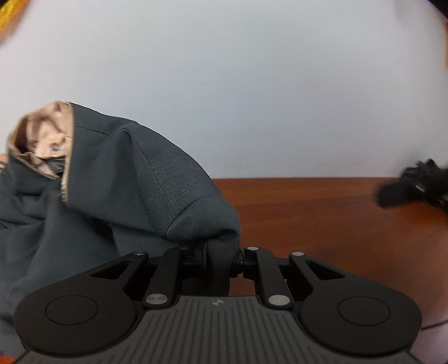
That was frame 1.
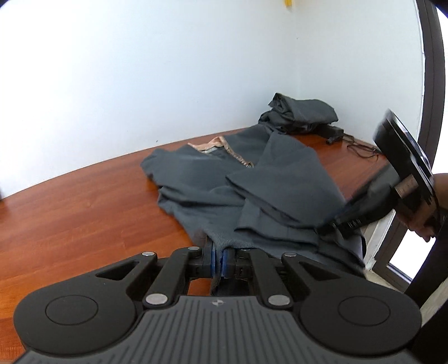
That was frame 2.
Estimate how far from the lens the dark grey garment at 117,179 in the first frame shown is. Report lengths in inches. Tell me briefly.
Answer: It's 4.9 in away.
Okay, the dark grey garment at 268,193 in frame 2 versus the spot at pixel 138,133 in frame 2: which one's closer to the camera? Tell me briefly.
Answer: The dark grey garment at 268,193 in frame 2 is closest.
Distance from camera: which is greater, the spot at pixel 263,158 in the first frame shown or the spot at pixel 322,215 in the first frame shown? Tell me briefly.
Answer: The spot at pixel 263,158 in the first frame shown is the more distant one.
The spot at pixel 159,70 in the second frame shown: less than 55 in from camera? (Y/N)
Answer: Y.
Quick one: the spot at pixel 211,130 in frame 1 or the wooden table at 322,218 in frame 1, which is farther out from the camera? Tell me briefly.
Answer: The spot at pixel 211,130 in frame 1, I'd say.
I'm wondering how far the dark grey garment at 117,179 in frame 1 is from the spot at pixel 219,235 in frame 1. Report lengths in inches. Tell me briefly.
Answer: It's about 2.9 in.
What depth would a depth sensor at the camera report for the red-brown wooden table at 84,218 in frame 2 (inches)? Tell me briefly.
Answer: Roughly 16.2 in from the viewpoint.
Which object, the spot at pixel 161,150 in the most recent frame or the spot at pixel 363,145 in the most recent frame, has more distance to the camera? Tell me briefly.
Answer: I think the spot at pixel 363,145 in the most recent frame.
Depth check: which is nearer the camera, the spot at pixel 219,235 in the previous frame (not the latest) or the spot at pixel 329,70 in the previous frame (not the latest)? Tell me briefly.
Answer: The spot at pixel 219,235 in the previous frame (not the latest), I think.
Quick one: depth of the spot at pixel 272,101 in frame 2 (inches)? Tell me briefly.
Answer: Roughly 34.8 in.
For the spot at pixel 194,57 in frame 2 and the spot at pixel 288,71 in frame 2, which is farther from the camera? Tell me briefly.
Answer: The spot at pixel 288,71 in frame 2 is further away.
